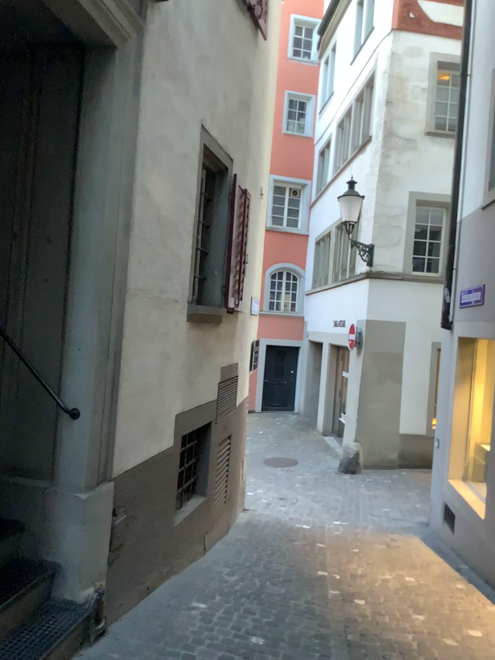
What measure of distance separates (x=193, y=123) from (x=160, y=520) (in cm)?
280

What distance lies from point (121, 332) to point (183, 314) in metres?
1.01

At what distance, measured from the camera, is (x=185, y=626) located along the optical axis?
3338mm

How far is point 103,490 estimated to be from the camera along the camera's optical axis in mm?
2986

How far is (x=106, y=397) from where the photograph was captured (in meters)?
2.97

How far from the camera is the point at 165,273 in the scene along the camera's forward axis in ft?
11.9

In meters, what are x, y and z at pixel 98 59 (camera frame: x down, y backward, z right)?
(-1.42, -2.95, -0.80)

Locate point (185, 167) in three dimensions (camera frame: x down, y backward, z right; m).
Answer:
(-1.10, -3.88, -0.43)

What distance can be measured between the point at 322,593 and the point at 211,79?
417 cm

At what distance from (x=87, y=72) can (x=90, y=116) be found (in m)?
0.25

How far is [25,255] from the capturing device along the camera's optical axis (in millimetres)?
3078

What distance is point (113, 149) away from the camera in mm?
2936

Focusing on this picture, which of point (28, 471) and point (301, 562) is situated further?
point (301, 562)

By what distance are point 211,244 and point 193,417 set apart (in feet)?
4.91

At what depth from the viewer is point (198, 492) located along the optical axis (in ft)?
15.7

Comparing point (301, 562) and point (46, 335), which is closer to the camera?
point (46, 335)

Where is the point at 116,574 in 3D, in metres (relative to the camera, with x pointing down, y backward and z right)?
(1.56, -3.38, -0.81)

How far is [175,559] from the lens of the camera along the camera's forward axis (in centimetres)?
427

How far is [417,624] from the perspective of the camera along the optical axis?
3.90 meters

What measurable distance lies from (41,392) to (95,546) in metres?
0.89
